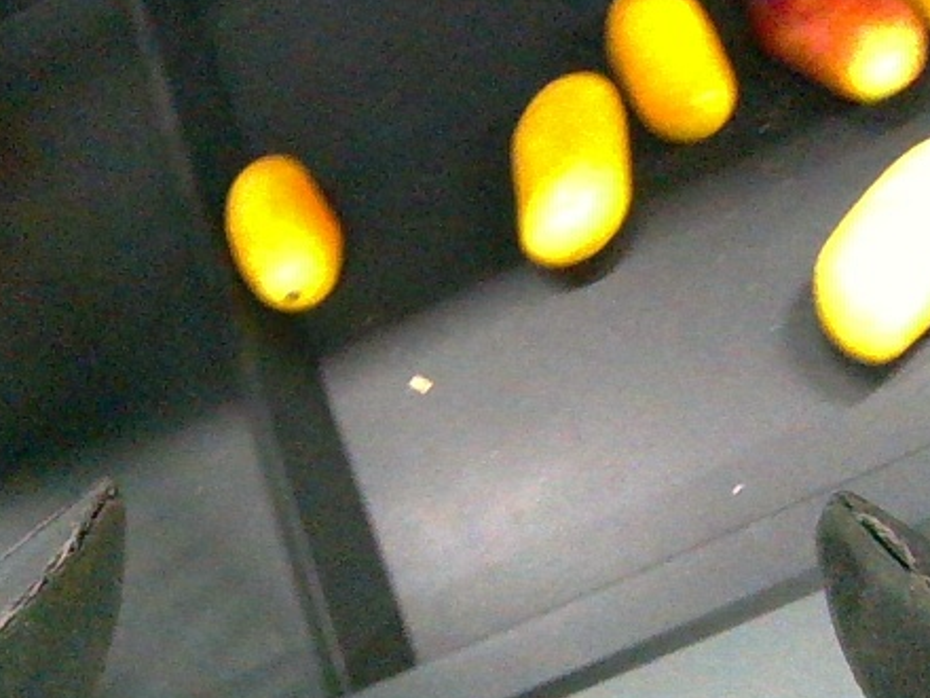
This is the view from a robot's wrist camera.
### Can you estimate how wide the yellow-orange mango actually is?
My estimate is 2.8 inches.

### Next: the pale yellow fruit or the yellow-orange mango, which is closer to the camera?
The pale yellow fruit.

